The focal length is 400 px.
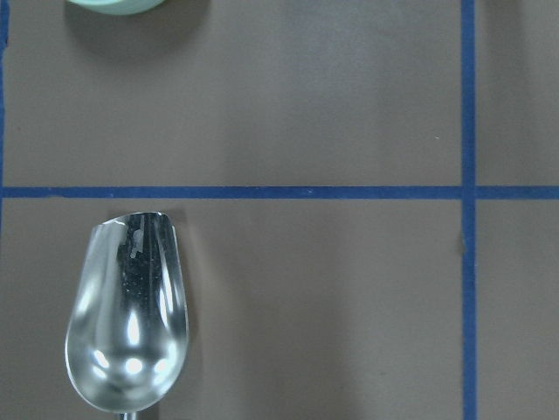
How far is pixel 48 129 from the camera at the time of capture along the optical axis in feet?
1.159

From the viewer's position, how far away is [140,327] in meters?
0.306

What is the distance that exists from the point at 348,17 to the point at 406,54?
5.4 cm

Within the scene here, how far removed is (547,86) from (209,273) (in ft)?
0.959

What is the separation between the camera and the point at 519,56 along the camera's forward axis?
298 millimetres

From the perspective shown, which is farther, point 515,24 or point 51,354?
point 51,354

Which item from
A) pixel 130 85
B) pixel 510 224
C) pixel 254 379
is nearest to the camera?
pixel 510 224

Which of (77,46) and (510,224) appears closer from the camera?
(510,224)

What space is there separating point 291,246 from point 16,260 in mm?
245

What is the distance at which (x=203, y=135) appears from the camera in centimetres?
33.2

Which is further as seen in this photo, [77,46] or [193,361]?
[77,46]

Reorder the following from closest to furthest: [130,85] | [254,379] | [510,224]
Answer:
[510,224]
[254,379]
[130,85]

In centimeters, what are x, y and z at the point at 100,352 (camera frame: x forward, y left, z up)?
(30.4, 13.6, -10.8)

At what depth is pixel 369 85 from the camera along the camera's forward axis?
313 mm

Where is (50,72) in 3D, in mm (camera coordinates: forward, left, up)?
(355, 203, 120)

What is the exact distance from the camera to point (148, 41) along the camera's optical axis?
34.1 cm

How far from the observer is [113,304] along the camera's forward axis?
30.8cm

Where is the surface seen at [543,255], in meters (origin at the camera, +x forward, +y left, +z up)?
(0.292, -0.191, -0.034)

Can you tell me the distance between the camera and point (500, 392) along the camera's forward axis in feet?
0.962

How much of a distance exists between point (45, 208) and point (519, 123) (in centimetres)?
38.9

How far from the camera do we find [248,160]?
326 mm

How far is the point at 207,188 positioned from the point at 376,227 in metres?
0.138

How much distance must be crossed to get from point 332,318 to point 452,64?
0.702 feet
